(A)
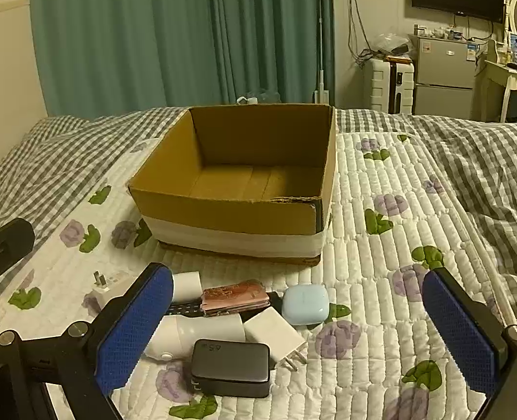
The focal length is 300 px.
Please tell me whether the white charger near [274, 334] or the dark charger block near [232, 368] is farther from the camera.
The white charger.
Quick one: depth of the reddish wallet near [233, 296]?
304 mm.
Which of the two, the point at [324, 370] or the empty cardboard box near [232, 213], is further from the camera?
The empty cardboard box near [232, 213].
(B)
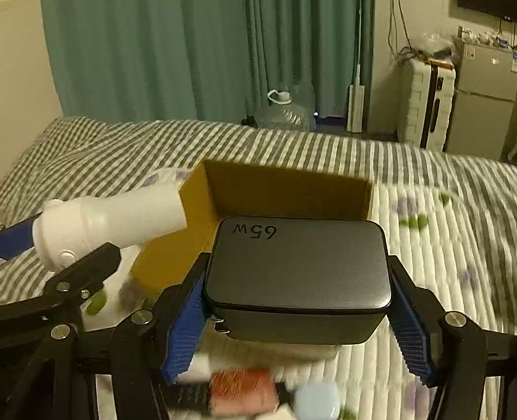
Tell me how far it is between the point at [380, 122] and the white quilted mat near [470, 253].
2003 mm.
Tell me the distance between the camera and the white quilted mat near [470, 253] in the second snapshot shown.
322 mm.
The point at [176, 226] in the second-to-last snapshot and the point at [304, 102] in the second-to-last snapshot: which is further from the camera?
The point at [304, 102] in the second-to-last snapshot.
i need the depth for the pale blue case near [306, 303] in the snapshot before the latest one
296 mm.
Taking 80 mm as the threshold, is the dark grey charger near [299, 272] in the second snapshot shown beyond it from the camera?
Yes.
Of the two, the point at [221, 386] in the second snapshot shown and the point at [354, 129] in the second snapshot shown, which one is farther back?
The point at [354, 129] in the second snapshot shown.
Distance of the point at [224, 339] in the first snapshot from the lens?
266 mm.
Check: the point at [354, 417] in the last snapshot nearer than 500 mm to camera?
Yes.
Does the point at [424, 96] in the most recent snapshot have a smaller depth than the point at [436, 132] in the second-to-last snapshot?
No.
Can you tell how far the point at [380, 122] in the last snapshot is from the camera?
2075 mm.
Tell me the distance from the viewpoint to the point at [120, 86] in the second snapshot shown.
1143 mm.
